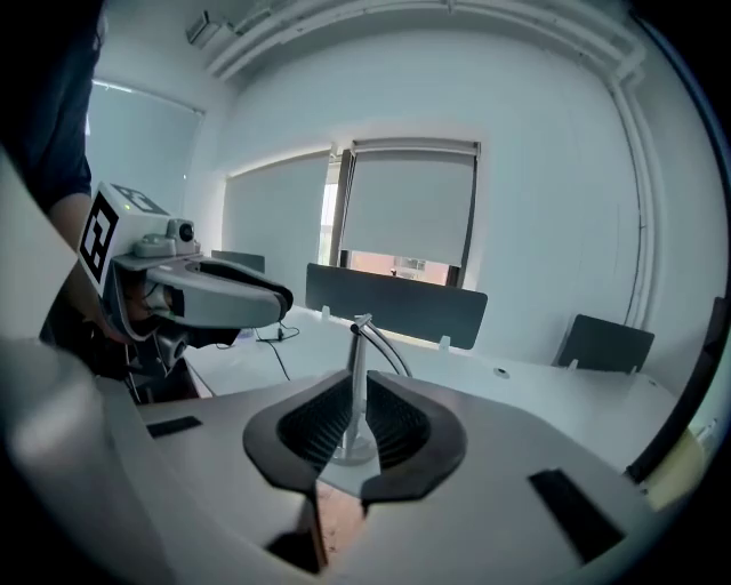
Work out how far the surface at (407, 145) is from the camera's viewpoint.
773 millimetres.

What's the distance to the surface at (483, 290) from the camera position?
618 millimetres.

Please identify which of the surface at (340, 190) and the surface at (249, 169) is nearest the camera.
The surface at (340, 190).

Need to know the nearer one: the surface at (337, 207) or the surface at (443, 253).
The surface at (443, 253).

Checking: how far is the surface at (337, 207) from the surface at (340, 190)?
110 millimetres.

please estimate depth for the surface at (260, 271)
969 millimetres.

